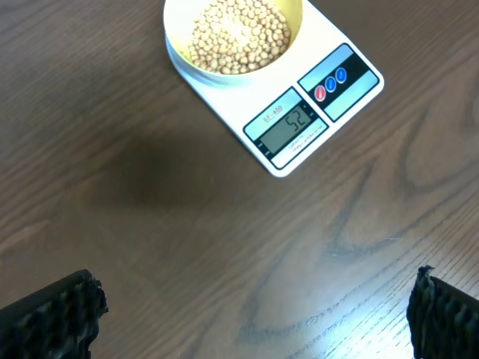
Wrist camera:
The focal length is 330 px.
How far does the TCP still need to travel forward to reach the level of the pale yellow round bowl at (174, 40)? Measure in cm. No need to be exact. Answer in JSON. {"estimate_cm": 26}
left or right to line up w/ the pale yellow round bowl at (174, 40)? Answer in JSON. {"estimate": "left"}
